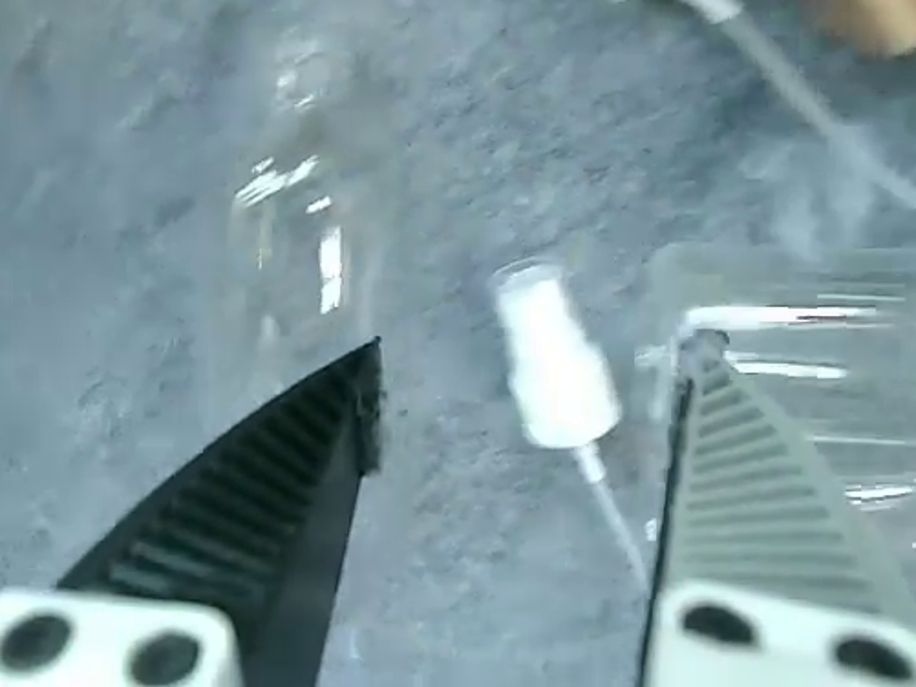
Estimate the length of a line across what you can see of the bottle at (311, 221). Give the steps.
Real span ≈ 3.6 cm
Opposite edges: (233, 211), (385, 232)
Apparent span = √((385 − 233)² + (232 − 211)²) = 153 px
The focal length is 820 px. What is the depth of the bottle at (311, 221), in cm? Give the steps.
Distance from the camera = focal length × real span ÷ apparent span = 820 × 3.6 ÷ 153 = 19.3 cm
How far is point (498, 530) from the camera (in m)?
0.224
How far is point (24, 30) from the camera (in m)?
0.179
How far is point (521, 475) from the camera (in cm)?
21.7
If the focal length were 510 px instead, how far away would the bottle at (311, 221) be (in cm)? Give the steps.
Distance from the camera = focal length × real span ÷ apparent span = 510 × 3.6 ÷ 153 = 12.0 cm
